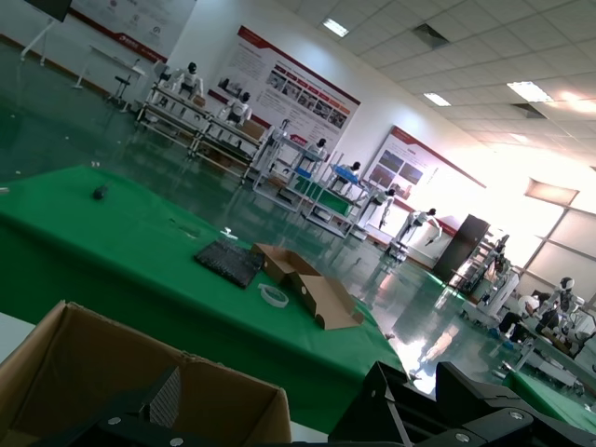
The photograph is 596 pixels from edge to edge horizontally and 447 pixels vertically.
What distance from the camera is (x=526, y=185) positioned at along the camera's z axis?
26.772 ft

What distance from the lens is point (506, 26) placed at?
4.293 m

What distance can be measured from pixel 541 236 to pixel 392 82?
14.652 feet

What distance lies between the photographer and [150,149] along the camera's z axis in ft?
18.144

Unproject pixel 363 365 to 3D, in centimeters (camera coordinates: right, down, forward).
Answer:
(18.5, 39.0, 98.9)

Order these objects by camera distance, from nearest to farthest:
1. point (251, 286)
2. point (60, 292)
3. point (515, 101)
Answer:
point (60, 292), point (251, 286), point (515, 101)

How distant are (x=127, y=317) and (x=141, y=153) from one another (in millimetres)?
4747

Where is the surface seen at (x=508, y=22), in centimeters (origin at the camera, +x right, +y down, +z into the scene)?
(249.1, -232.5, 421.8)

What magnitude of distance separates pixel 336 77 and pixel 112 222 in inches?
293.19

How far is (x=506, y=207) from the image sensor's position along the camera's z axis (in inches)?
320.82

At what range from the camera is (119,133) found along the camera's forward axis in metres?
5.362

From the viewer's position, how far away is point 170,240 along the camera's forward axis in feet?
3.423

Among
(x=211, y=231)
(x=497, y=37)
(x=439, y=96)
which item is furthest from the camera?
(x=439, y=96)

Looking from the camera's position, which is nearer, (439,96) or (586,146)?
(586,146)

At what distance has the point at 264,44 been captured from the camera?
7.264 metres

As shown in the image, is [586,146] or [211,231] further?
[586,146]

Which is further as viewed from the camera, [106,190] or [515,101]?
[515,101]

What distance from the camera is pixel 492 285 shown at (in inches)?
257.25

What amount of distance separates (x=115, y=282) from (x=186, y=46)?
7.298 m

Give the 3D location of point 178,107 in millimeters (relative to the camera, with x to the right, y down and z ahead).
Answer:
(-2179, -2126, 6769)

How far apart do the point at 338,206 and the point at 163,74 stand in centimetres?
408.2

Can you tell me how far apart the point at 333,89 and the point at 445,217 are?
3663 millimetres

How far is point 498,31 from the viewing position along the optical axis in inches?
175.73
